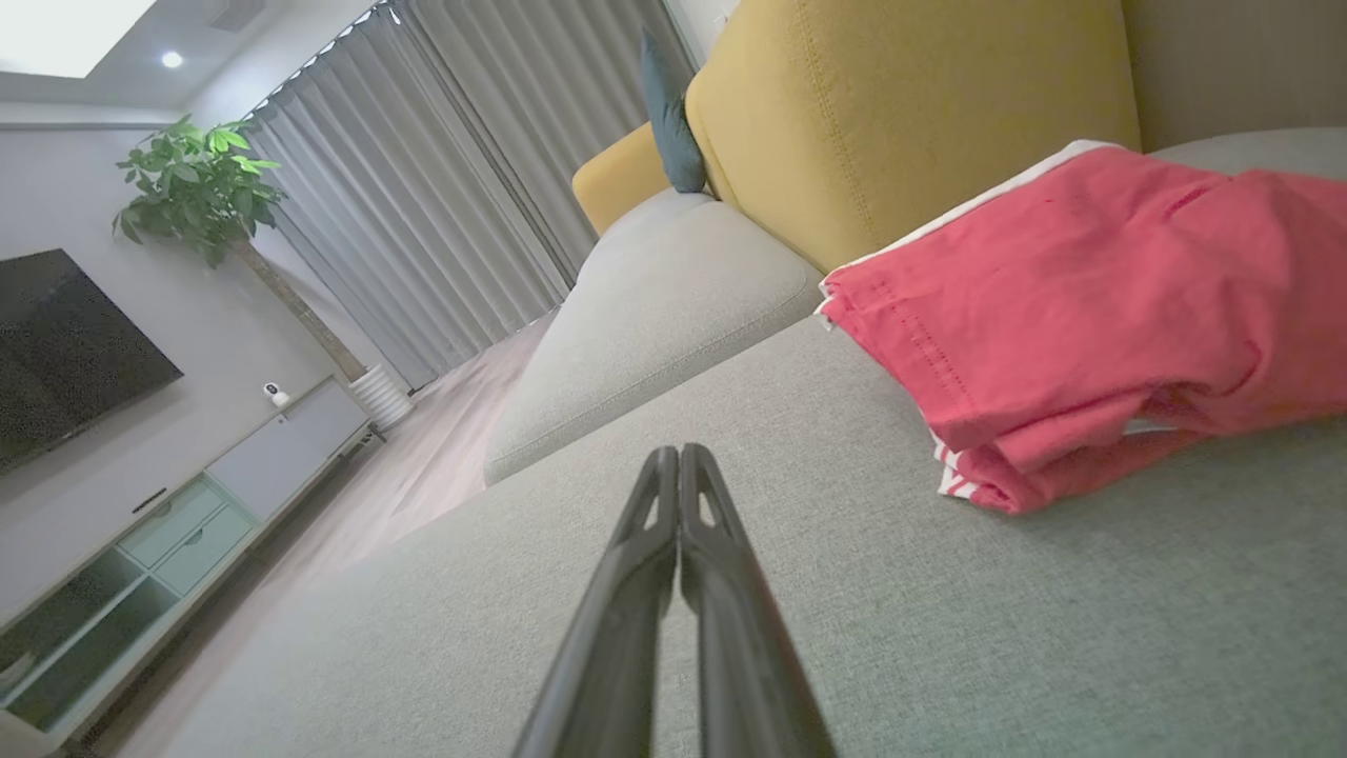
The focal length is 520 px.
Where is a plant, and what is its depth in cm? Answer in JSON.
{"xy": [199, 179], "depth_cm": 261.8}
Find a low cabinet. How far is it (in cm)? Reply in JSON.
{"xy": [179, 506], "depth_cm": 193.0}
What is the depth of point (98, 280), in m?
2.275
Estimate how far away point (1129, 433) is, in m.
0.179
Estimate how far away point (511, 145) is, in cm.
340.6
